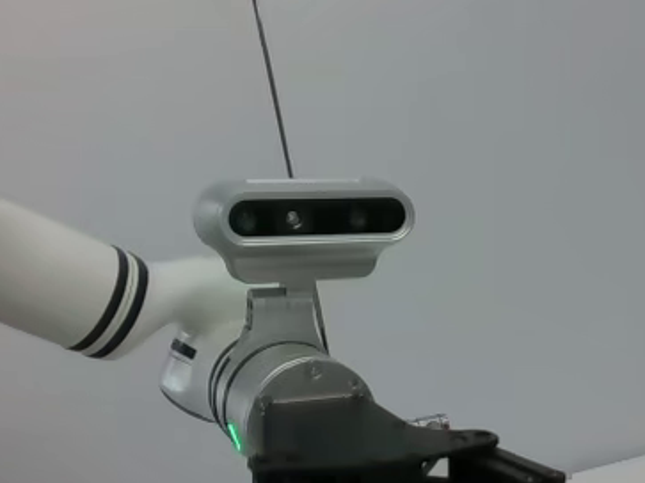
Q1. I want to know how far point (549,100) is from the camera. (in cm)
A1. 94.9 centimetres

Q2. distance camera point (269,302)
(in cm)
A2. 52.4 centimetres

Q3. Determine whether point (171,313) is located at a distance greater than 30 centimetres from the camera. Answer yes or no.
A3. Yes

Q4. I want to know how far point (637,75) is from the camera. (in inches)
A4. 37.7 inches

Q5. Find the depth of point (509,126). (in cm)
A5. 94.5 centimetres

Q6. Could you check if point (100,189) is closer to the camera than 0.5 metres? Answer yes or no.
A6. No

